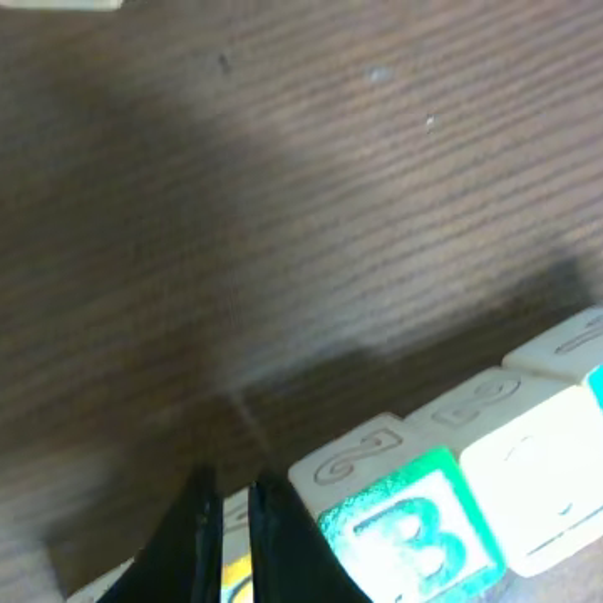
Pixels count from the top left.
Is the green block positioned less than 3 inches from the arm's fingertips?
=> Yes
